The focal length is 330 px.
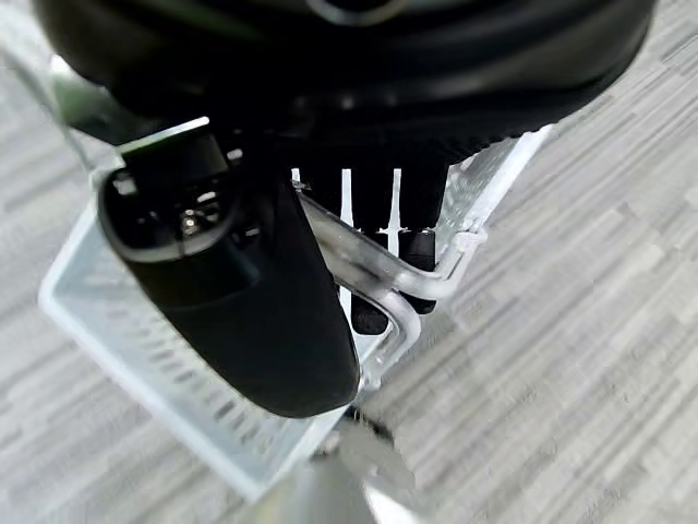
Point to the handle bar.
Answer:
(375, 262)

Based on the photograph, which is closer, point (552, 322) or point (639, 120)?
point (552, 322)

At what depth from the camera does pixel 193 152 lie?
2.17 inches

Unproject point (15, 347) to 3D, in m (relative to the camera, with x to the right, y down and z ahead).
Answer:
(-0.613, 0.138, 0.598)

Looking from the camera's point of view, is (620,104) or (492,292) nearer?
(492,292)

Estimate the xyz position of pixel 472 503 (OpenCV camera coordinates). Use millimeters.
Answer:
(199, 371, 528)

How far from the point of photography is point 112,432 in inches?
21.83

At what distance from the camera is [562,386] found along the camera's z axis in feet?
1.961

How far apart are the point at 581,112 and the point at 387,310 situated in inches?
40.31

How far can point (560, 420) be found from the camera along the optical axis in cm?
57.7

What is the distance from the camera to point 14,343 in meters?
0.601

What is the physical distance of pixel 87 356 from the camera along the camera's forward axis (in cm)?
59.8

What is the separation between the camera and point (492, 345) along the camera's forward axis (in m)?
0.621

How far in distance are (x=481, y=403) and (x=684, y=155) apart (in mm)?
824

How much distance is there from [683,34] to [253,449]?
160.2 centimetres

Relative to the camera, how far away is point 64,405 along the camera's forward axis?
567 mm

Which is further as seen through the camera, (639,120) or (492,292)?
(639,120)

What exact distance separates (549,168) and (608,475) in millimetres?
629
